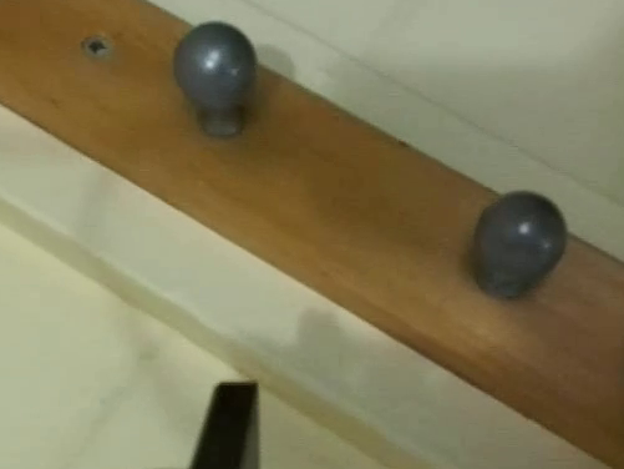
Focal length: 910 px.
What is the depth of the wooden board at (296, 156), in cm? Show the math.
Physical span ≈ 4.4 cm
Opposite edges: (245, 247), (328, 102)
Span in the image = √((328 - 245)² + (247 - 102)²) = 167 px
Distance from the camera = focal length × physical span / span in the image = 910 × 4.4 / 167 = 24.0 cm
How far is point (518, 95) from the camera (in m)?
0.289
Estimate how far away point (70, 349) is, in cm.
24.9
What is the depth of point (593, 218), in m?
0.245
